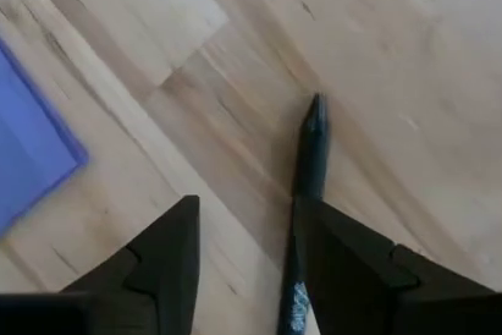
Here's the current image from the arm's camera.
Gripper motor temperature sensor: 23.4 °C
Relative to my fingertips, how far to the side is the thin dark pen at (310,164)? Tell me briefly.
About 0.8 inches to the right.
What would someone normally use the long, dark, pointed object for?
It looks like a pen or crayon, which is normally used for writing or drawing.
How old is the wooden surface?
I can't tell the age of the wooden surface from a photo.
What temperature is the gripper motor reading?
The gripper motor temperature reads 23.4 °C.
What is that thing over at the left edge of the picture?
It's a flat blue-purple item with a square corner, perhaps folded paper or cloth.
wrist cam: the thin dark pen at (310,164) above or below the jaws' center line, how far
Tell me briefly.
About 0.2 inches up.
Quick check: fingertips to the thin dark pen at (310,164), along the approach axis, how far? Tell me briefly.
The thin dark pen at (310,164): 0.8 inches.
